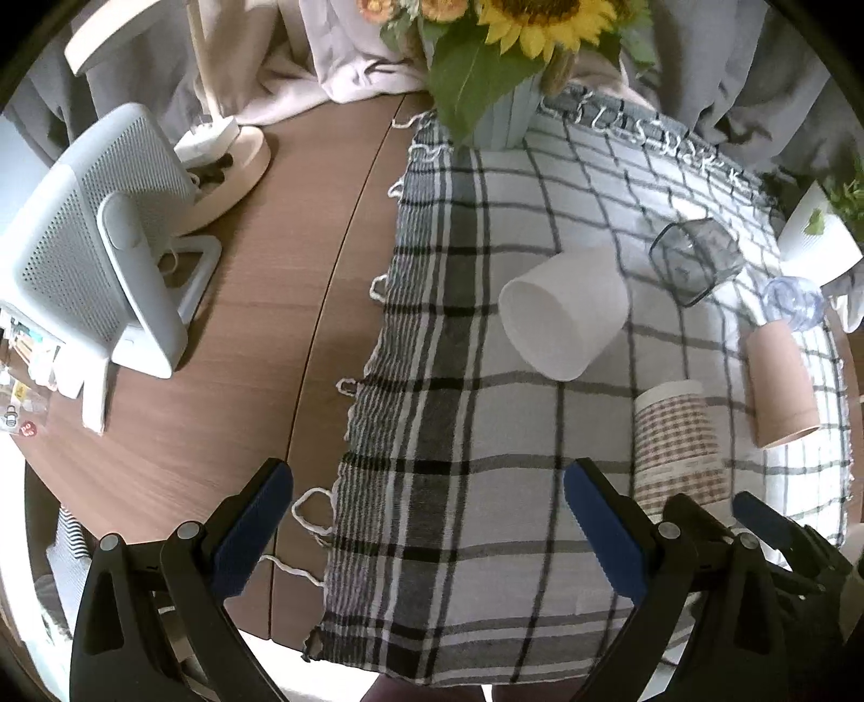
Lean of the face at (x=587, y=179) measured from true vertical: 90 deg
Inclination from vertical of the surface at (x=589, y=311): 62 deg
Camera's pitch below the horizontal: 68 deg
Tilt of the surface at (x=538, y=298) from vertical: 4 deg
